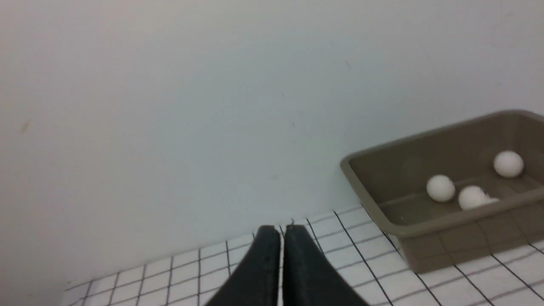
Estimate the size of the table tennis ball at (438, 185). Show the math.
Physical span ~ 4.0 cm
Edge pixels: (432, 177), (449, 199)
Apparent span = sqrt((449 - 432)**2 + (199 - 177)**2) = 28 px
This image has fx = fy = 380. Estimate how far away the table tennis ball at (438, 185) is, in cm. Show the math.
Distance = focal length * physical span / apparent span = 380 * 4.0 / 28 = 54.3 cm
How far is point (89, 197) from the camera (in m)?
0.564
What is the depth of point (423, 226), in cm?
40.7
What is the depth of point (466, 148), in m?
0.601
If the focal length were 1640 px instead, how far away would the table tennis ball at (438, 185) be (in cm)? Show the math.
Distance = focal length * physical span / apparent span = 1640 * 4.0 / 28 = 234.3 cm
